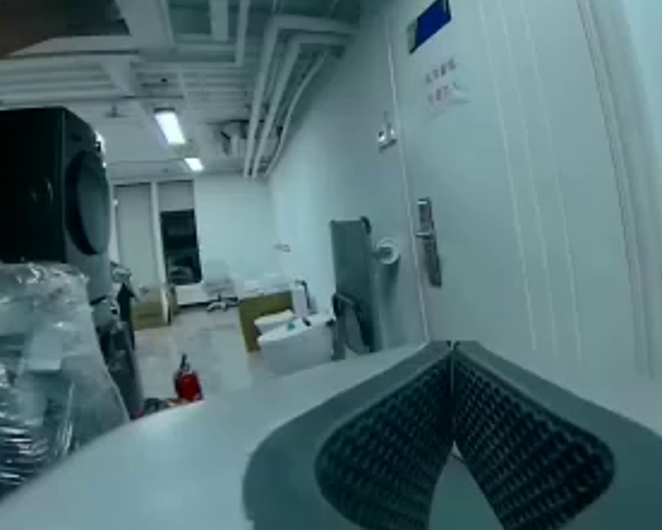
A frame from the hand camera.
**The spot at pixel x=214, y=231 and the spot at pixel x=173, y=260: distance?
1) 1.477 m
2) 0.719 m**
2

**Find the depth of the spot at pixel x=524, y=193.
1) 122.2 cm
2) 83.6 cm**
2

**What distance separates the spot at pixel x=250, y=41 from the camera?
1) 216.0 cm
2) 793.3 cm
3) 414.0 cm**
1

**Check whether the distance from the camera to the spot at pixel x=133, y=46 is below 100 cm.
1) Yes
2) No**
2

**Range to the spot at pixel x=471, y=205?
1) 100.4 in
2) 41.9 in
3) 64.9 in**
2

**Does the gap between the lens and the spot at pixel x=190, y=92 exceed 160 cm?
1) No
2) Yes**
2

